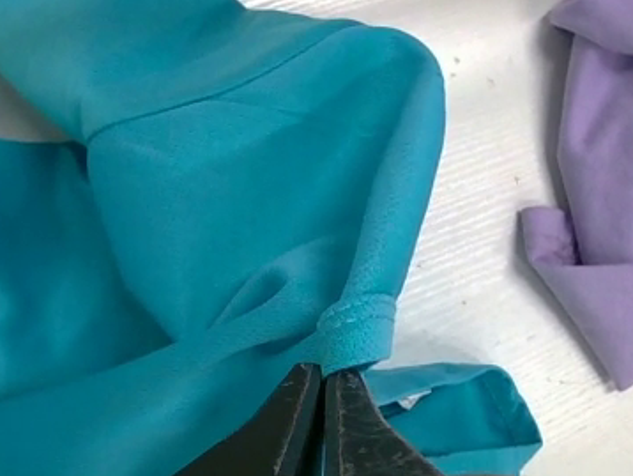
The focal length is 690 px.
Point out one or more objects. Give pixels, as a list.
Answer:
- teal short-sleeved cloth t-shirt (133, 276)

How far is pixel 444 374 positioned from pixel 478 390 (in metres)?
0.020

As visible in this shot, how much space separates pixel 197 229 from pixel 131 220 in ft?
0.073

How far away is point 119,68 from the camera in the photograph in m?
0.234

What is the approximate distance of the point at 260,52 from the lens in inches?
8.78

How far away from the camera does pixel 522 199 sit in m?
0.316

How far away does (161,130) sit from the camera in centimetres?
21.2

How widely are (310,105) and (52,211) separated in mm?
108

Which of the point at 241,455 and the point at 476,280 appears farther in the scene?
the point at 476,280

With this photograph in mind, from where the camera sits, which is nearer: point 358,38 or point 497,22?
point 358,38

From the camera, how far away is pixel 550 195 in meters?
0.319

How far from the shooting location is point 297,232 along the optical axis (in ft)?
0.648

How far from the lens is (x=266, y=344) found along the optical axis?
0.189 m

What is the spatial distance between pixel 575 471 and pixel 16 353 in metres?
0.261

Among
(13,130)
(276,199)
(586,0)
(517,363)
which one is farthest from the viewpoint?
(517,363)

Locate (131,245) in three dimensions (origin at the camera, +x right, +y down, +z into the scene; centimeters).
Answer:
(-5.7, 0.3, 22.0)

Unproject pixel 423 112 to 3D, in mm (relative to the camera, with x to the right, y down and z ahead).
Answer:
(30, -34, 194)

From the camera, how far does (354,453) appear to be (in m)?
0.091
